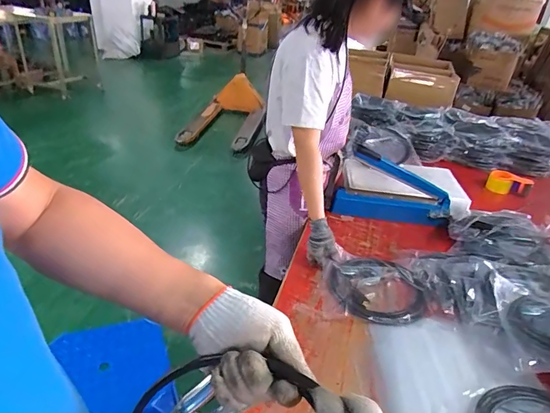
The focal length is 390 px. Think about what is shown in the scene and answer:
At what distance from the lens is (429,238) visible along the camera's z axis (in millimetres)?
1276

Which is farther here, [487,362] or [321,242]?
[321,242]

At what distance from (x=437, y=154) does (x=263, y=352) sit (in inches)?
64.44

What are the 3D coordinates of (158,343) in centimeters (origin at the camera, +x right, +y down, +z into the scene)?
(-34.2, 40.1, 116.4)

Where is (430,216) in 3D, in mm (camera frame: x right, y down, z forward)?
(521, 32, 1313)

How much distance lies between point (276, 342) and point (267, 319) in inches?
0.97

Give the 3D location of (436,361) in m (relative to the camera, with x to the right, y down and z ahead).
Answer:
(0.348, 0.334, 0.845)

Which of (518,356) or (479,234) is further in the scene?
(479,234)

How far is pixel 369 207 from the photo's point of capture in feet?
4.396

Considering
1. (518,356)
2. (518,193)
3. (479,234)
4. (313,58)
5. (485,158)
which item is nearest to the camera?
(518,356)

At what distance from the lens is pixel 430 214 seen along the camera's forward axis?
1.312 meters

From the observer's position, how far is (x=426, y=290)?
100.7 cm

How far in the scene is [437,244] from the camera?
1247 mm

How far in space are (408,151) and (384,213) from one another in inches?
17.53

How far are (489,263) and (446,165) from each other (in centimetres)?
84.0

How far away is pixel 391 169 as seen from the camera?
4.329 feet

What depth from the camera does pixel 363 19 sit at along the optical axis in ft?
4.044

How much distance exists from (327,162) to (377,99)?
1038 mm

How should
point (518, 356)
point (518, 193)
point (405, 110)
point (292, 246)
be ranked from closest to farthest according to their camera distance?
1. point (518, 356)
2. point (292, 246)
3. point (518, 193)
4. point (405, 110)

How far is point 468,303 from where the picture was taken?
0.933 metres

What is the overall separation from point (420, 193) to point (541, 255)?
1.271ft

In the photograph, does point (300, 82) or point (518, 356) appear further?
point (300, 82)

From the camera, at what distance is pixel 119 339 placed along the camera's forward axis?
44.25 inches
